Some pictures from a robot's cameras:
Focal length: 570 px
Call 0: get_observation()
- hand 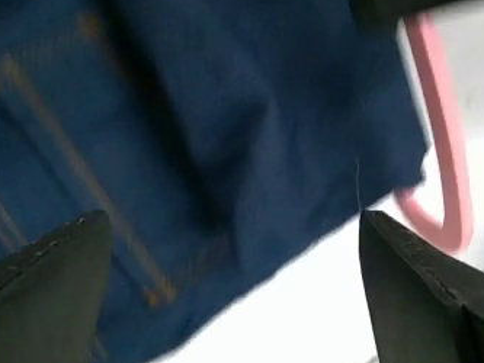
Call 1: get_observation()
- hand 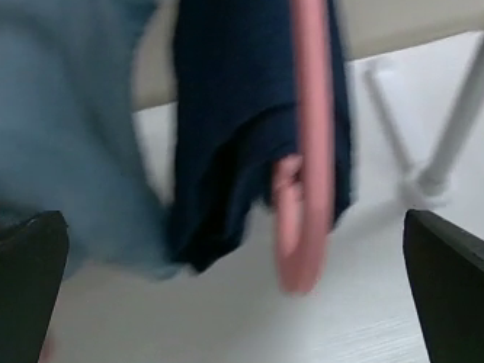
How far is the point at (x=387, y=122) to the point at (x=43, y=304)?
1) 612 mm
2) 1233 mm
1
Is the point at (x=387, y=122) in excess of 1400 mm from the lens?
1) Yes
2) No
2
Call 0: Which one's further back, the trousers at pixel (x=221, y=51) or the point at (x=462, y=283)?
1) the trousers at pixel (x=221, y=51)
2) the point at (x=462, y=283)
1
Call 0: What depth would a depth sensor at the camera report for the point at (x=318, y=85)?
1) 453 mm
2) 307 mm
2
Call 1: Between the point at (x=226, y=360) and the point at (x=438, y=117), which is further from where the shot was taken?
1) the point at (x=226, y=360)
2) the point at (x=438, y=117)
2
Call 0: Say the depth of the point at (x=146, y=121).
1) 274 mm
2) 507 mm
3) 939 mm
1
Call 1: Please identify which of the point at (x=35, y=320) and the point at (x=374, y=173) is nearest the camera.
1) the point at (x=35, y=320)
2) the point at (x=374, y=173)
1
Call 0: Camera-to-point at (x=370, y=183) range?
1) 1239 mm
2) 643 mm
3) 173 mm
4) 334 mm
4
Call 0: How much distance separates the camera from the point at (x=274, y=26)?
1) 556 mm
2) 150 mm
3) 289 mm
3
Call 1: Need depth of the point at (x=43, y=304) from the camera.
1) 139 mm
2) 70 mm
1
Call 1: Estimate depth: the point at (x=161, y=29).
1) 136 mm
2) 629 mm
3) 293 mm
2
